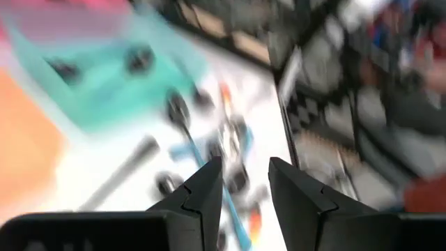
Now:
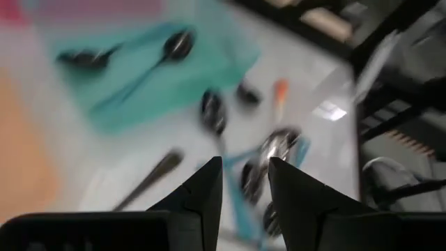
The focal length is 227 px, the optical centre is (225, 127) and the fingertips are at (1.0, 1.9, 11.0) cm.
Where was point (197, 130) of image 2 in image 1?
[164, 122]
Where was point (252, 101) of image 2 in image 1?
[206, 101]
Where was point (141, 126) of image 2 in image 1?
[118, 121]
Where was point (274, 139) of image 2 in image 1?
[228, 130]
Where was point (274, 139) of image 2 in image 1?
[227, 131]
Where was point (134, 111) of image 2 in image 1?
[110, 109]
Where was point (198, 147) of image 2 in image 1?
[167, 135]
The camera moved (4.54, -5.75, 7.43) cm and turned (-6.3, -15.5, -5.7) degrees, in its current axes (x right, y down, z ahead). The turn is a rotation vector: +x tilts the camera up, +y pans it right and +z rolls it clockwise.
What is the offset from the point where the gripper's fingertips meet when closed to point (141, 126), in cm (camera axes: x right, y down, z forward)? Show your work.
Same point in image 1: (118, 121)
Lens distortion: small
Without the rotation = (118, 121) rotated by (6.3, 15.5, 5.7) degrees = (187, 90)
Shift in x = 187 - 141 = 46 px
Pixels from centre = 187 - 225 = -38 px
Depth = (focal length · move right - pixels from centre · move ahead) / shift = (227 · 4.54 - (-38) · 7.43) / 46 = (1030.58 - (-282.34)) / 46 = 1312.92 / 46 = 28.5 cm
Right of the camera = (x - centre x) · depth / focal length = (141 - 225) · 28.5 / 227 = -10.5 cm
Down from the camera = (y - centre y) · depth / focal length = (126 - 127) · 28.5 / 227 = -0.1 cm
Offset = (right, down, depth) - fingertips = (-10.5, -0.1, 28.5) - (1.0, 1.9, 11.0) = (-11.5, -2.0, 17.5) cm
Would closing now pinch that exact spot? no
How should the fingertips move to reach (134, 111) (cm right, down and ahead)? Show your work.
Same point in image 1: (110, 109)
Lens distortion: small
Without the rotation = (110, 109) rotated by (6.3, 15.5, 5.7) degrees = (181, 79)
Shift in x = 181 - 134 = 47 px
Pixels from centre = 181 - 225 = -44 px
Depth = (focal length · move right - pixels from centre · move ahead) / shift = (227 · 4.54 - (-44) · 7.43) / 47 = (1030.58 - (-326.92)) / 47 = 1357.5 / 47 = 28.9 cm
Right of the camera = (x - centre x) · depth / focal length = (134 - 225) · 28.9 / 227 = -11.6 cm
Down from the camera = (y - centre y) · depth / focal length = (111 - 127) · 28.9 / 227 = -2.0 cm
Offset = (right, down, depth) - fingertips = (-11.6, -2.0, 28.9) - (1.0, 1.9, 11.0) = (-12.6, -3.9, 17.9) cm
Would closing now pinch that exact spot? no
